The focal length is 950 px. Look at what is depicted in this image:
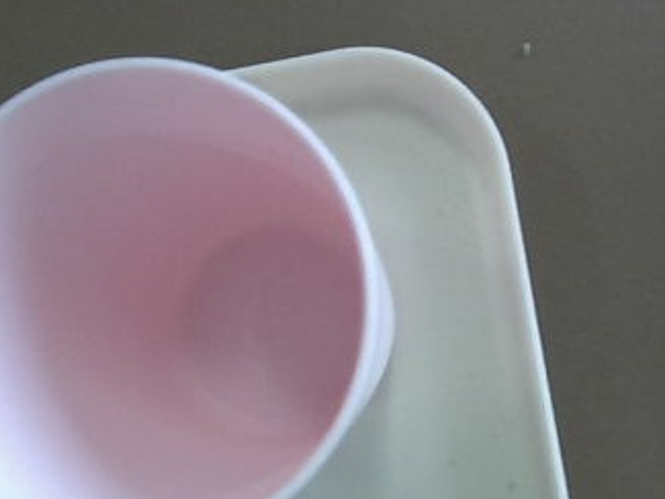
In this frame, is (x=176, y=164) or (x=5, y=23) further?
(x=5, y=23)

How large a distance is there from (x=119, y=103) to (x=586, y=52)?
0.116 m

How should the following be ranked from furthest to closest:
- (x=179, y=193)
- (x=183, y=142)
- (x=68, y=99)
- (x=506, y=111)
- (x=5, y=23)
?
(x=5, y=23), (x=506, y=111), (x=179, y=193), (x=183, y=142), (x=68, y=99)

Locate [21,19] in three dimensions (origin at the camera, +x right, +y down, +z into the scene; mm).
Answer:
(-80, -60, 256)

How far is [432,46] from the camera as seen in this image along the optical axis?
232mm

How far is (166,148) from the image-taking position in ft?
0.606

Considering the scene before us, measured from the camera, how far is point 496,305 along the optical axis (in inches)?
8.65

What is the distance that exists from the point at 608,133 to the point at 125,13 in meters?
0.126

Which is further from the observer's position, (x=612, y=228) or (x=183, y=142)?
(x=612, y=228)

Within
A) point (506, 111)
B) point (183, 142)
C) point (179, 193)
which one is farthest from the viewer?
point (506, 111)

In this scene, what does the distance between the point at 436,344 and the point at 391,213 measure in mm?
33

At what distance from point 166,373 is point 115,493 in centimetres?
5.4

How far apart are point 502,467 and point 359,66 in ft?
0.330

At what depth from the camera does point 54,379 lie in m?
0.184

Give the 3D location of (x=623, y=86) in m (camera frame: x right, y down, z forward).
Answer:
(0.069, -0.039, 0.220)

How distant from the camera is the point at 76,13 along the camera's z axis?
0.253 meters

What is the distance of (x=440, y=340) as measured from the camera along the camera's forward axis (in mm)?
222

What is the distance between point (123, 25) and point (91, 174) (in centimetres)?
8.1

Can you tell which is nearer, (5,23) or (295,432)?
(295,432)

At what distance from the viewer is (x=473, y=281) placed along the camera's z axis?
22.2cm

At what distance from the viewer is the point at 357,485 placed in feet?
0.728

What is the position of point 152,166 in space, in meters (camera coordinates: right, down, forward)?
(-0.035, -0.016, 0.190)

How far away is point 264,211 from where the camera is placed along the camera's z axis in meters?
0.225
